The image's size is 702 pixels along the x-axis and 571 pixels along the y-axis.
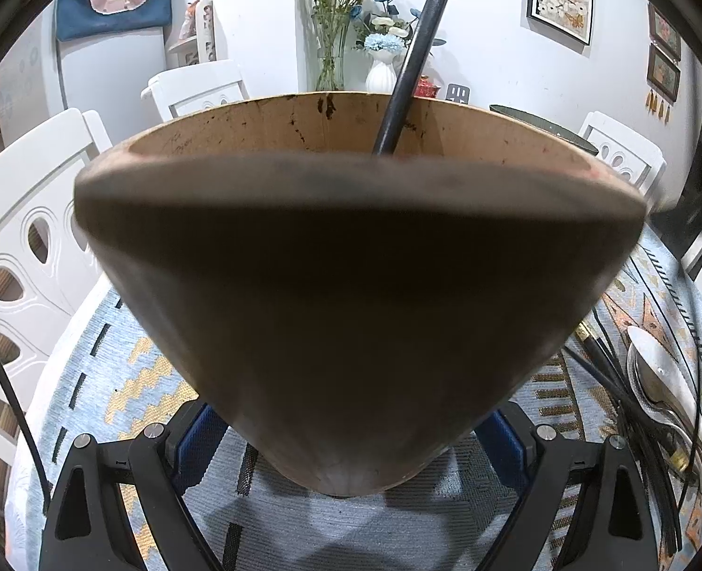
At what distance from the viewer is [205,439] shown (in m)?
0.077

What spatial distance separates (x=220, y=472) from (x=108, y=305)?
0.149 meters

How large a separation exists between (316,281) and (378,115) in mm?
79

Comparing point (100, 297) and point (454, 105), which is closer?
point (454, 105)

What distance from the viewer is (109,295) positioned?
160mm

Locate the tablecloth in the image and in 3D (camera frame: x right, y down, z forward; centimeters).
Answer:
[129, 332], at (-14.3, 3.0, 14.5)

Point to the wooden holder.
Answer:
[350, 275]

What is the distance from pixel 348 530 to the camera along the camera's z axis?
3.33 inches

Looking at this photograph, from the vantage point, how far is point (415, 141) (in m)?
0.084

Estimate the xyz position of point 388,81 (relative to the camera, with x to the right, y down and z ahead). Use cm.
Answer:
(10.9, -58.6, 67.6)

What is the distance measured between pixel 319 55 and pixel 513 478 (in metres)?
0.943

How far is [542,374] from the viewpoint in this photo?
134 mm

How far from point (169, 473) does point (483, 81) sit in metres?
1.083

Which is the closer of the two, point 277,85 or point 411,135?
point 411,135

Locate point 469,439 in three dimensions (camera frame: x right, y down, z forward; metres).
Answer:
(0.056, 0.071, 0.113)

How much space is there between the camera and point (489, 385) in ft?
0.143

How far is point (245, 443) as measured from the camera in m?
0.109

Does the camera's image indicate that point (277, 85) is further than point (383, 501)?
Yes

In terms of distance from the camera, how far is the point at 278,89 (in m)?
0.650
